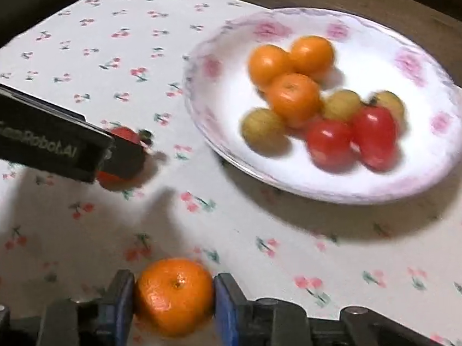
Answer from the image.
> Seen from the camera, does reaching the tangerine at x=175, y=289 from its left put the hand between the red cherry tomato at x=327, y=139 and the tangerine at x=175, y=289?
A) no
B) yes
A
> Passing an item from the spot of the speckled yellow-green fruit at x=264, y=131 to the spot of the tangerine at x=175, y=289, which image direction does it move: right or left?
A) left
B) right
A
> If this photo were converted to a disparity image with closer points shown lighter, which would be darker, the red cherry tomato at x=327, y=139 or the tangerine at x=175, y=289?
A) the red cherry tomato
B) the tangerine
A
> Would the left arm have the shorter reach to the flowered white plate at x=373, y=58, if arms stood at the photo's left and right edges?
A) yes
B) no
B
> To centre the flowered white plate at x=373, y=58 in a zoomed-in view, which direction should the view window pan, right or left?
A) left
B) right
B
